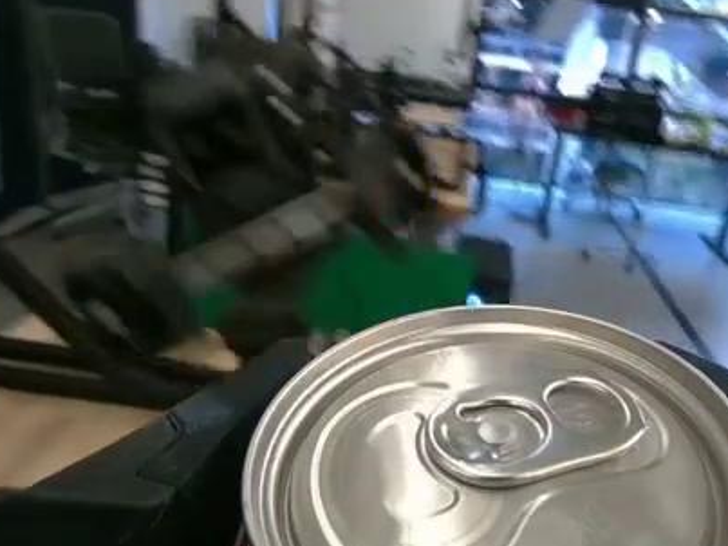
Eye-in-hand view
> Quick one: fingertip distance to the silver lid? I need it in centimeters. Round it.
4
